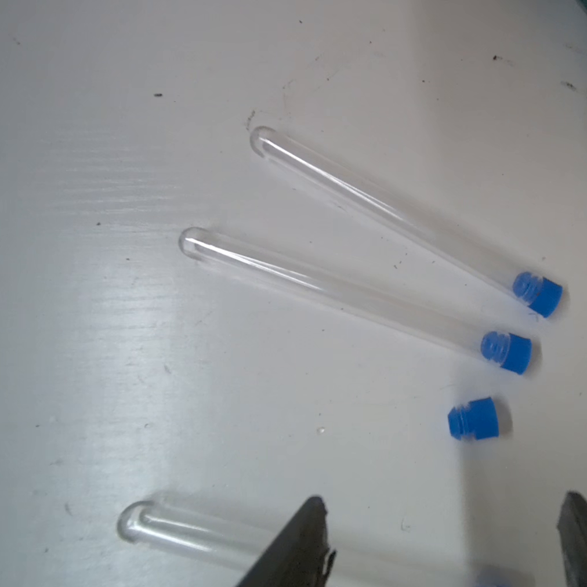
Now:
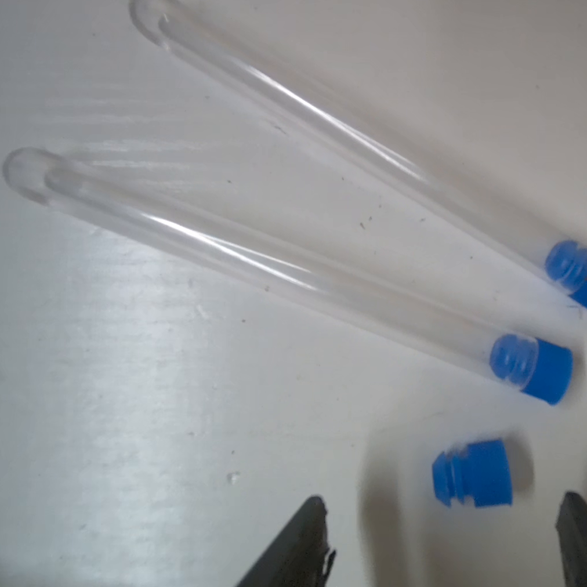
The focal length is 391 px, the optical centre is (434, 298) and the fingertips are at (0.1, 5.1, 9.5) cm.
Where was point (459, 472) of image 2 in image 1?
[465, 419]
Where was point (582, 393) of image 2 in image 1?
[540, 368]
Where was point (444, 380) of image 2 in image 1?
[452, 362]
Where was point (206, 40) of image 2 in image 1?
[294, 155]
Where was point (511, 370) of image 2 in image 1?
[494, 354]
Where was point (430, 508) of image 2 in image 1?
[447, 441]
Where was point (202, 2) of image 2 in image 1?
[288, 129]
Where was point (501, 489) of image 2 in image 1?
[492, 428]
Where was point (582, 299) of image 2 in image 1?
[536, 308]
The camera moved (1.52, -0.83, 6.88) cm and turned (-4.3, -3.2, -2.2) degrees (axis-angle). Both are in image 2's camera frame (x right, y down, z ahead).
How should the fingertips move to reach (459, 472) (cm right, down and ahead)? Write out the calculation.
Same point in image 1: (465, 419)
Lens distortion: small
With the camera's turn undone = (465, 419) rotated by (4.3, 3.2, 2.2) degrees = (482, 390)
Disparity in y = 390 - 472 = -82 px
Pixels from centre = 390 - 298 = 92 px
Depth = (focal length * move down - pixels from centre * move ahead) / disparity = (391 * (-0.83) - 92 * 6.88) / (-82) = (-324.53 - 632.96) / (-82) = -957.49 / (-82) = 11.7 cm
Right of the camera ~ 0.8 cm
Down from the camera ~ 4.9 cm
Offset = (right, down, depth) - fingertips = (0.8, 4.9, 11.7) - (0.1, 5.1, 9.5) = (0.7, -0.2, 2.2) cm
Would closing now pinch that exact spot? no
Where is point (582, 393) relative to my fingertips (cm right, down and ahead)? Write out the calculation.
Same point in image 1: (540, 368)
Lens distortion: small
With the camera's turn undone = (540, 368) rotated by (4.3, 3.2, 2.2) degrees = (560, 343)
Disparity in y = 343 - 393 = -50 px
Pixels from centre = 343 - 298 = 45 px
Depth = (focal length * move down - pixels from centre * move ahead) / disparity = (391 * (-0.83) - 45 * 6.88) / (-50) = (-324.53 - 309.6) / (-50) = -634.13 / (-50) = 12.7 cm
Right of the camera ~ 4.8 cm
Down from the camera ~ 2.9 cm
Offset = (right, down, depth) - fingertips = (4.8, 2.9, 12.7) - (0.1, 5.1, 9.5) = (4.7, -2.2, 3.2) cm
Would closing now pinch that exact spot? no
